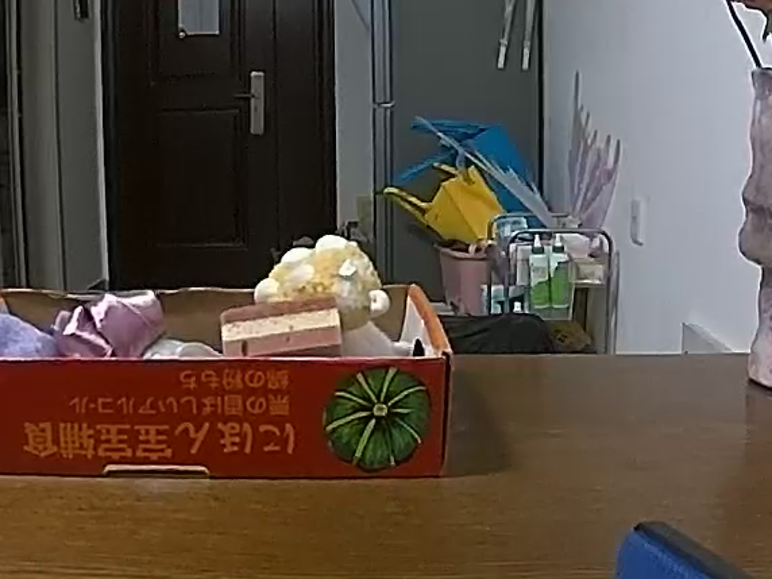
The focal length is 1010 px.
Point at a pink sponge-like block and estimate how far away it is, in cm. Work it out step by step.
Pixel: (280, 328)
Endpoints: (222, 329), (341, 324)
Size in pixels = √((341 − 222)² + (329 − 324)²) = 119 px
Physical size ≈ 6.9 cm
Depth = focal length × physical size / size in pixels = 1010 × 6.9 / 119 = 58.6 cm
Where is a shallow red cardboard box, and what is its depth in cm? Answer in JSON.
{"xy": [163, 420], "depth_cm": 54.8}
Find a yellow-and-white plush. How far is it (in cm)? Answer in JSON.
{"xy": [320, 270], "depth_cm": 62.7}
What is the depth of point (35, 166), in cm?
421.4
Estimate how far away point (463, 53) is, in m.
3.178
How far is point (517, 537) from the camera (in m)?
0.468
